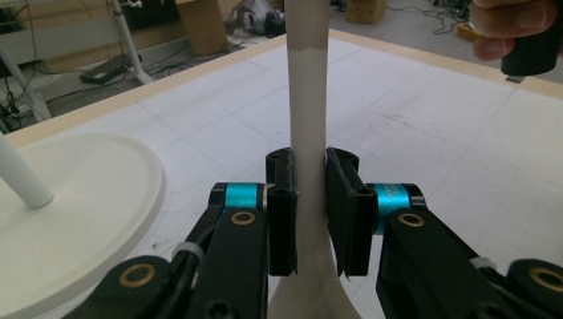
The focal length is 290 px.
Where along the depth axis is the surface at 523,243, counting from the camera in cm?
22.3 cm.
Please report the distance between the lens and the surface at 302,234. (Unit: cm)
9.9 cm.
Is the surface at 341,247 at a shallower depth than the surface at 494,182?
Yes.
Tell me the distance from the viewpoint to the surface at 483,205. (Unit: cm)
25.3 cm.
distance from camera to the surface at 428,227 in cm?
6.8 cm.
Compute the depth of the surface at 364,91 in camera coordinates. (Unit: cm)
41.8 cm.
How far apart, point to point, are the surface at 523,243 and the surface at 494,182 in cm?
6.8 cm.
